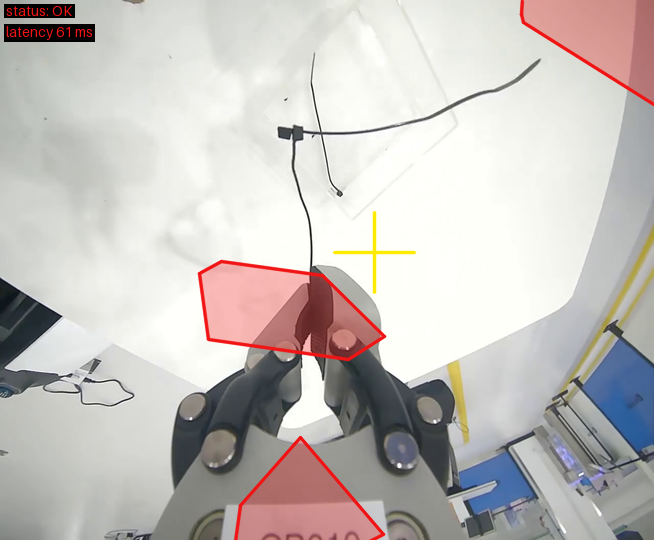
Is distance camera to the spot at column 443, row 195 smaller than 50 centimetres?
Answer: yes
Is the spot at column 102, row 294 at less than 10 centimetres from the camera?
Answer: no
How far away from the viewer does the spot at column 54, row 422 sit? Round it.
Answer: ~141 centimetres
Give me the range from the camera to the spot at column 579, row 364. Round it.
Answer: ~275 centimetres
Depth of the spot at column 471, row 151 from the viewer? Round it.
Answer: ~21 centimetres
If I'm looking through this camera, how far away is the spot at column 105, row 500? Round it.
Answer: ~210 centimetres
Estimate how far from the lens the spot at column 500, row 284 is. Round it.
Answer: ~35 centimetres
